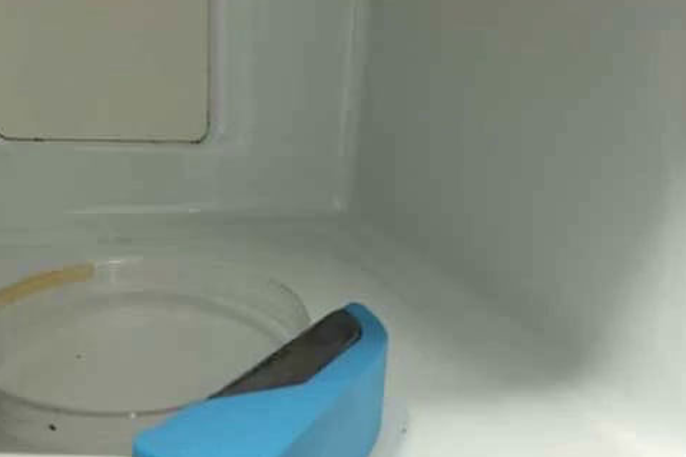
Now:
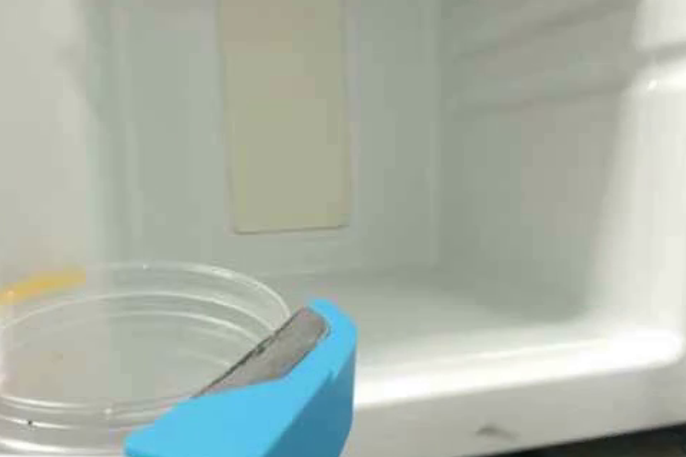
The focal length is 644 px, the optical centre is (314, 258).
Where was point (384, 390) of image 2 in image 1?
out of view
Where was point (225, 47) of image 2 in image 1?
out of view
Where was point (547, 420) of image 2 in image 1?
out of view
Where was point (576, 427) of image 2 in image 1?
out of view
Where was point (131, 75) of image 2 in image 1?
out of view
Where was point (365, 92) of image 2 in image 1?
out of view
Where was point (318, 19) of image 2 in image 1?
out of view
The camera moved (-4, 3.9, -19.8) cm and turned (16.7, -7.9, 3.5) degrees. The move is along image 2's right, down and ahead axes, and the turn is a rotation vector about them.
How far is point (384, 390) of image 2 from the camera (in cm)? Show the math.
Match in image 1: out of view, so can't triangulate
Depth: about 27.2 cm
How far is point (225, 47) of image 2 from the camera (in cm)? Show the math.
Match in image 1: out of view, so can't triangulate
Depth: about 50.0 cm
